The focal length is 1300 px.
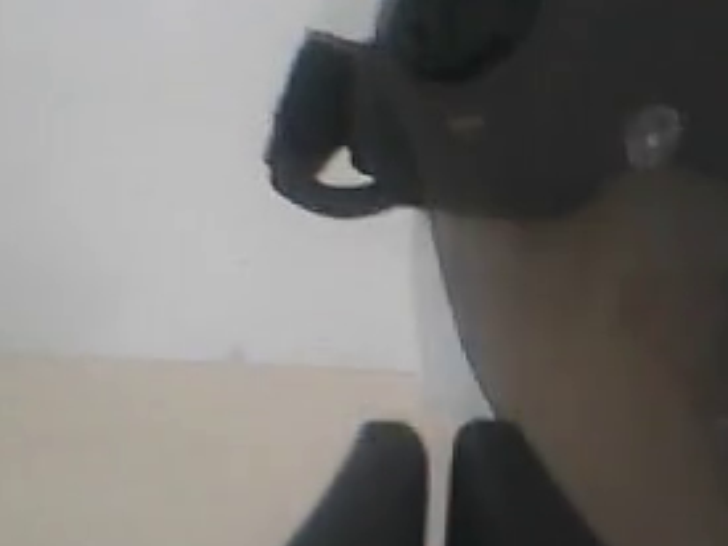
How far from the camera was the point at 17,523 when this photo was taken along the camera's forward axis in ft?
1.87

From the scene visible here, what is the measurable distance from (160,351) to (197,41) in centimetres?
19.3

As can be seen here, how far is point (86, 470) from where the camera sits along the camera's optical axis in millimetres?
624

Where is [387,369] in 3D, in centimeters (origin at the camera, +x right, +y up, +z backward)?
(1.5, -6.1, -83.2)

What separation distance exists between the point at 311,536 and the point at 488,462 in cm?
2.0

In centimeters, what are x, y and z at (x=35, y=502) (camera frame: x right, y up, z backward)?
(-14.2, -9.9, -58.8)

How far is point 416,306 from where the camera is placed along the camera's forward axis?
2.697 feet

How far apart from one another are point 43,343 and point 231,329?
0.11m

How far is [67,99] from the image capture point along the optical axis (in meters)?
0.67

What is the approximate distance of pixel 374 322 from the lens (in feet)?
2.68

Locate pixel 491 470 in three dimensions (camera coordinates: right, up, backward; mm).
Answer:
(10, -16, -104)

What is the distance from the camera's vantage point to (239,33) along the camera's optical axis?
674 millimetres

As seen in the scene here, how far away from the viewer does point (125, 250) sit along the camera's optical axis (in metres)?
0.73

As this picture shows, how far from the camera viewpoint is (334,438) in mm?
721

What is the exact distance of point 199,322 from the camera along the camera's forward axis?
0.77m
